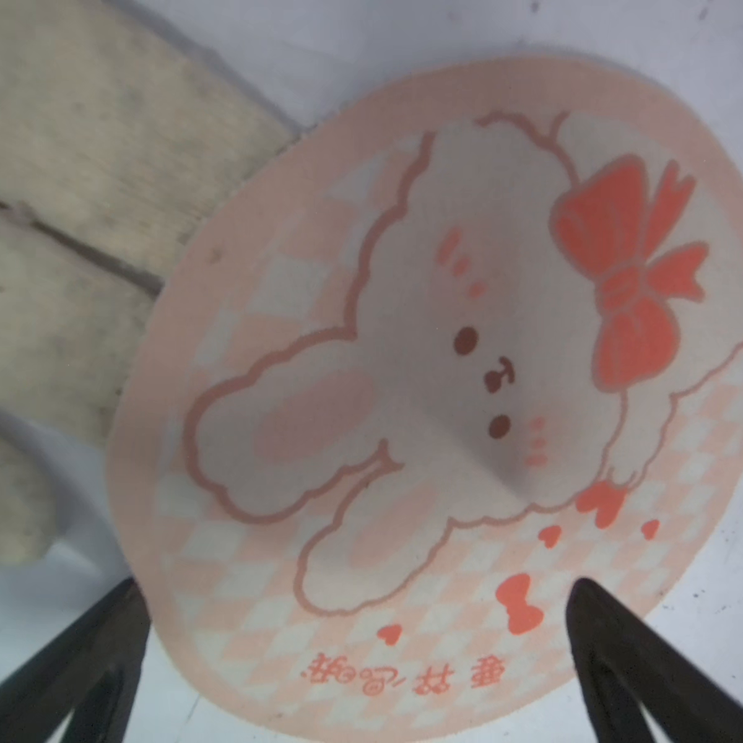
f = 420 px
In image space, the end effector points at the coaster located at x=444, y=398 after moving up.
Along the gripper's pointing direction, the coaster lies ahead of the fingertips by 0.02 m.
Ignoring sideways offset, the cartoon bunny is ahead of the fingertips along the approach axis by 0.02 m.
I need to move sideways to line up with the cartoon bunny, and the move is 0.03 m right.
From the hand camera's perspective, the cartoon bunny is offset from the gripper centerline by 0.04 m up.
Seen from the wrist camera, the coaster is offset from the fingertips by 0.02 m right.
